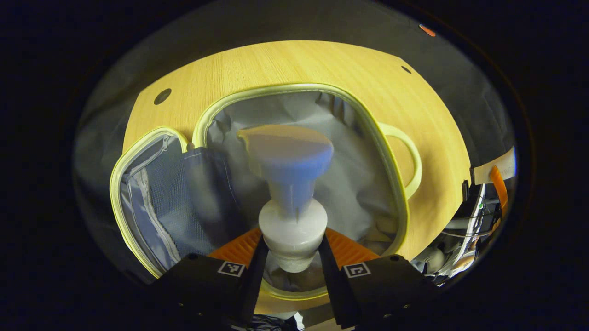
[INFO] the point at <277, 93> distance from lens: 18 centimetres
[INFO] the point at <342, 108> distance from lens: 20 centimetres
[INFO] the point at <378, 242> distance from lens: 18 centimetres
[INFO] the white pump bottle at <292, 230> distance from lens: 9 centimetres
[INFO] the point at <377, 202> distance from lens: 19 centimetres
